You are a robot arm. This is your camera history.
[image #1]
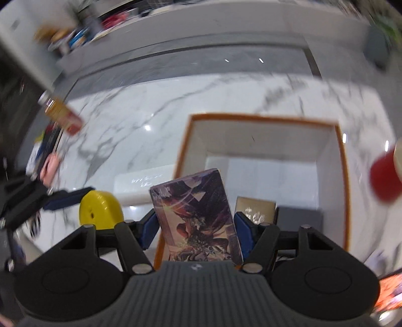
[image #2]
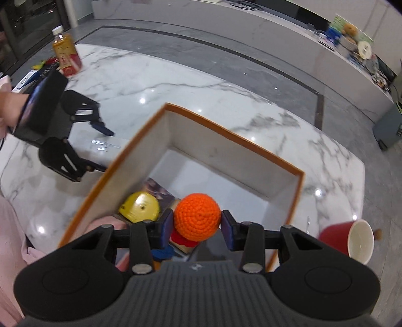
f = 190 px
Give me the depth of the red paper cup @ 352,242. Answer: About 8.0in.
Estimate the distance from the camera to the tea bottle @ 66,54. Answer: About 14.8in.
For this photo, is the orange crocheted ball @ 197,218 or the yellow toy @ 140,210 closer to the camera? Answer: The orange crocheted ball.
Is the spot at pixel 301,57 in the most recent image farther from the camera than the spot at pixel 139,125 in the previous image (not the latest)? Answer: Yep.
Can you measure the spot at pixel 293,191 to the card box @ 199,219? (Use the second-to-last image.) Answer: About 8.7in.
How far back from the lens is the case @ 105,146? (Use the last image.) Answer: About 12.2in.
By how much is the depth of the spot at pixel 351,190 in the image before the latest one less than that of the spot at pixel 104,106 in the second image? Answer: 5.4in.
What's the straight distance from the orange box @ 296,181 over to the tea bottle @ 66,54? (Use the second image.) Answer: About 25.6in.
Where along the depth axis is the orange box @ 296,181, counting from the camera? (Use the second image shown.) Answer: About 8.8in.
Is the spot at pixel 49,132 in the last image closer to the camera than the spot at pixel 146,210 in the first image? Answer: Yep.
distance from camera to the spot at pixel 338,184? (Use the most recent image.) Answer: About 13.3in.
